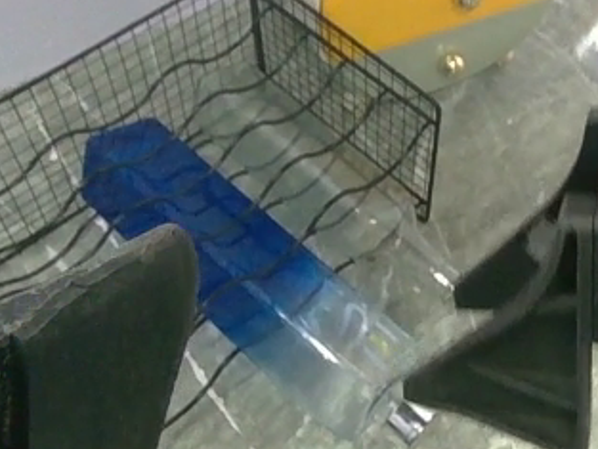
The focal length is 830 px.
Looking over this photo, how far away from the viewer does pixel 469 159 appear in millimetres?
698

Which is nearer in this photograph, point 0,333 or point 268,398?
point 0,333

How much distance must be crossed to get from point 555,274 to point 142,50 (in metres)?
0.568

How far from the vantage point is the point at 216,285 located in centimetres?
57.7

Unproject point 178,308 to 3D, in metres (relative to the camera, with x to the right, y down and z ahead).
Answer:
(-0.019, 0.014, 0.148)

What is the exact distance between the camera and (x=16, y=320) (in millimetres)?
106

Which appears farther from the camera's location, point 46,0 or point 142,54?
point 142,54

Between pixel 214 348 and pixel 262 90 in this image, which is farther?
pixel 262 90

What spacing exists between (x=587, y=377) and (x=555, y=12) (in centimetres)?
59.0

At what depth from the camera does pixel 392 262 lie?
646 mm

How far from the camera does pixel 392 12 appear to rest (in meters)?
0.607

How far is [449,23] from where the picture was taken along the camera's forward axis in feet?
2.103

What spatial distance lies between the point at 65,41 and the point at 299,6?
0.243 m

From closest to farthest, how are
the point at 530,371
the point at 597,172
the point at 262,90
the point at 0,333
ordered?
the point at 0,333, the point at 530,371, the point at 597,172, the point at 262,90

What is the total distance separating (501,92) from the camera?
2.425 feet

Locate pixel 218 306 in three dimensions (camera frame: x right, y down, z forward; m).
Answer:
(-0.050, 0.053, 0.581)

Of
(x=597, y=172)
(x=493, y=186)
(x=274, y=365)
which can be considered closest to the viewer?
(x=597, y=172)

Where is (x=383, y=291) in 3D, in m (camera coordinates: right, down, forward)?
(0.066, 0.050, 0.634)

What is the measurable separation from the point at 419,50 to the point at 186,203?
21.8cm

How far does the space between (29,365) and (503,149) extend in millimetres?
642

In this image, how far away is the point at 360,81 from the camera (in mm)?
648

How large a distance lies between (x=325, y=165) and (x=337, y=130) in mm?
39

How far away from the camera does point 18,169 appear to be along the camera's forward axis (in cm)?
70.8
